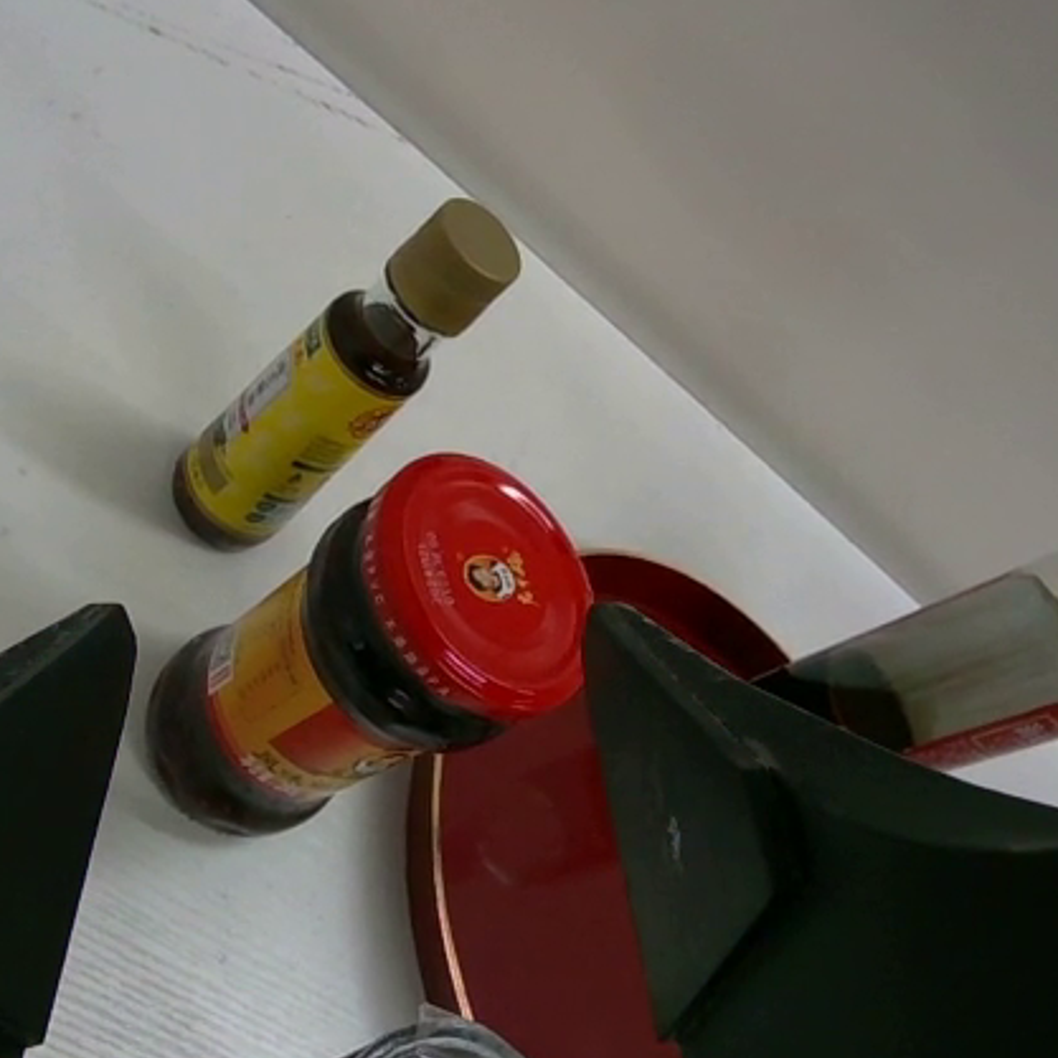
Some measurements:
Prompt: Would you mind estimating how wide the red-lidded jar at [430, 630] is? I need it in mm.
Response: 54 mm.

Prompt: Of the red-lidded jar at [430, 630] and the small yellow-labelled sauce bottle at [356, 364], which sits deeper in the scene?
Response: The small yellow-labelled sauce bottle.

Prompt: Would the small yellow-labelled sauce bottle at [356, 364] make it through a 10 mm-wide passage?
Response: No.

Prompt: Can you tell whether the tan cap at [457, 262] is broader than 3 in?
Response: No.

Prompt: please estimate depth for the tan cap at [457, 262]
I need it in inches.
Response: 10.1 in.

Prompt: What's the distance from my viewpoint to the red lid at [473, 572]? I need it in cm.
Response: 22.6 cm.

